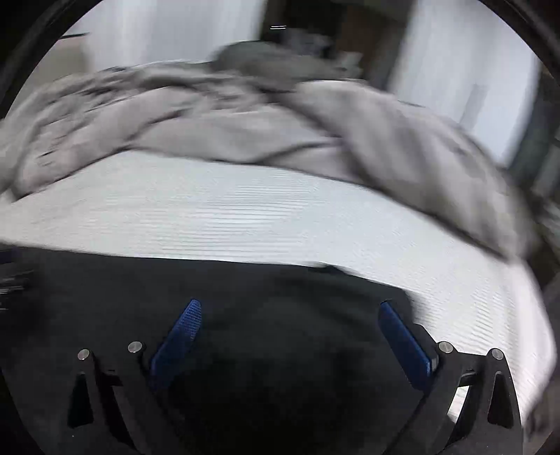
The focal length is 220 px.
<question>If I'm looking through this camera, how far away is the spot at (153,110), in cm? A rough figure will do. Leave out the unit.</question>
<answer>36</answer>
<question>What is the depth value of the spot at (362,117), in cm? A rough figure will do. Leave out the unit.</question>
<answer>33</answer>
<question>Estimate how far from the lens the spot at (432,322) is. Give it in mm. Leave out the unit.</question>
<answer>204</answer>
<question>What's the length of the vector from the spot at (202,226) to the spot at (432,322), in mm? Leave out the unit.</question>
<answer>307</answer>
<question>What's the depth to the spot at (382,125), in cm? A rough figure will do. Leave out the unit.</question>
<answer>33</answer>
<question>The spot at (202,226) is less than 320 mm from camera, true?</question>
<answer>Yes</answer>
